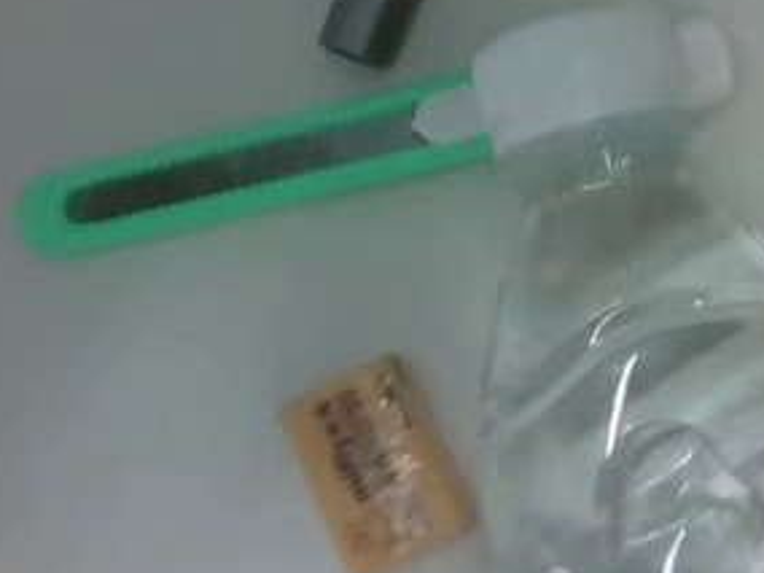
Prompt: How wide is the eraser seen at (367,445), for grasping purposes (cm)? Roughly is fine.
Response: 2 centimeters.

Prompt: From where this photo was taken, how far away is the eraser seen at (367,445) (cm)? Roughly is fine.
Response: 27 centimeters.

